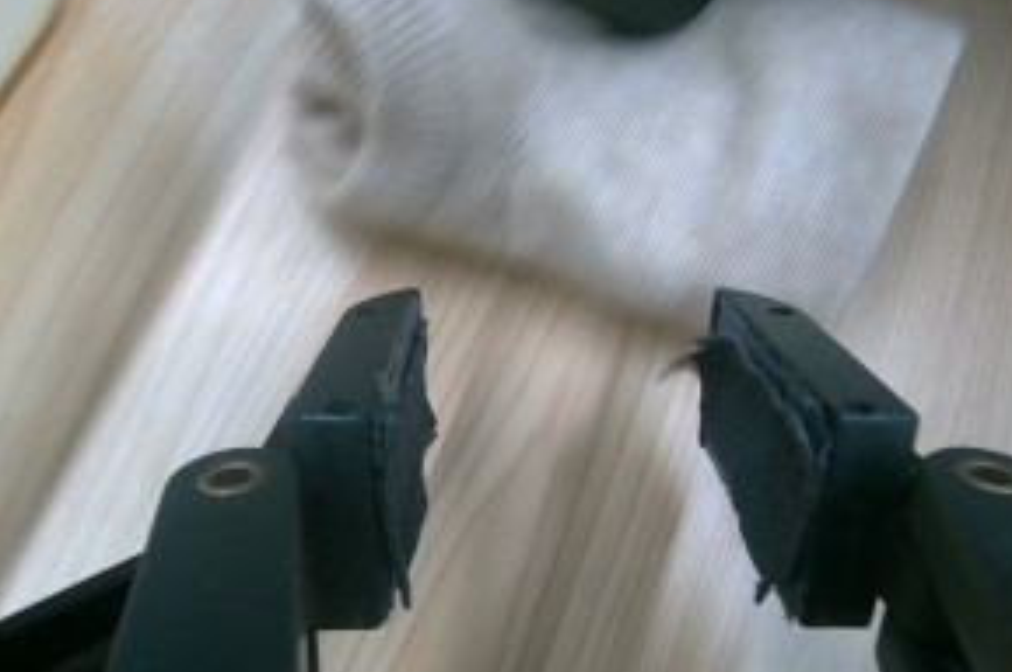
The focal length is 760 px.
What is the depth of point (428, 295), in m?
0.125
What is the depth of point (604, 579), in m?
0.114
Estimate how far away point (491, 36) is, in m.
0.118
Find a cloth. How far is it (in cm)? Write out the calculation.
Position in the image: (667, 166)
Edge pixels: (294, 102), (907, 167)
Apparent span = sqrt((907 - 294)**2 + (167 - 102)**2) = 616 px
Physical span ~ 10.3 cm
Depth = focal length * physical span / apparent span = 760 * 10.3 / 616 = 12.7 cm
